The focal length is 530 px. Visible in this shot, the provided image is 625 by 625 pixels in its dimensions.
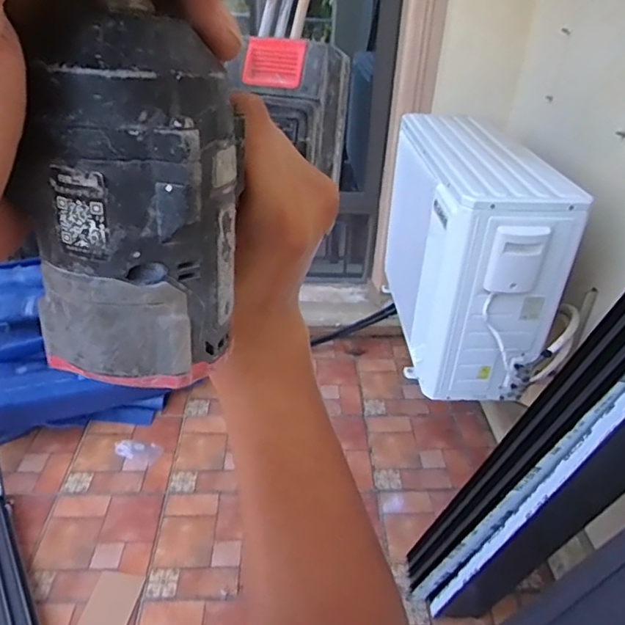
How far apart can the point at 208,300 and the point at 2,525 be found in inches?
74.88

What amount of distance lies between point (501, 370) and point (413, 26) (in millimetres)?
1289

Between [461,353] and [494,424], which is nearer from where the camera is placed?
[461,353]

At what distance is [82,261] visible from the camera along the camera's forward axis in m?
0.149

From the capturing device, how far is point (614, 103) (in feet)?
4.930

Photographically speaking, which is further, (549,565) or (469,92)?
(469,92)

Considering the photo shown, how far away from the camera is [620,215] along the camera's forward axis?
56.62 inches

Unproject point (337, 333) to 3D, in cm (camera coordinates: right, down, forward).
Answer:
(11.7, 9.6, 242.1)

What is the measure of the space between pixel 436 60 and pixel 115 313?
2100mm

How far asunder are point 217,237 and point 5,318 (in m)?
2.131

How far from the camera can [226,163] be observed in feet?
0.517

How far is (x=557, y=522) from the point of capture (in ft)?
3.925

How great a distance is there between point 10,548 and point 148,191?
73.95 inches

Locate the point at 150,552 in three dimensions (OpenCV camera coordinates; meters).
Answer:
(-0.508, 0.751, 1.643)

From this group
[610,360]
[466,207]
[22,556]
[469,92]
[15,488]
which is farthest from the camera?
[469,92]

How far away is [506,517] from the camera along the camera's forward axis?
1153 millimetres

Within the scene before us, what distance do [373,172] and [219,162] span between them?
2325 mm

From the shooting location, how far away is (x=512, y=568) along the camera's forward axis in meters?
1.326

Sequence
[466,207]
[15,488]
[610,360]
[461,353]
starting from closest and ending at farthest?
[610,360], [466,207], [461,353], [15,488]

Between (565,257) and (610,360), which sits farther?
(565,257)

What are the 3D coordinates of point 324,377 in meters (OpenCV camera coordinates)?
(0.054, 0.290, 2.346)

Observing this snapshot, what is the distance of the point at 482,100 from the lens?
1957mm

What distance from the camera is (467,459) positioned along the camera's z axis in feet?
6.193
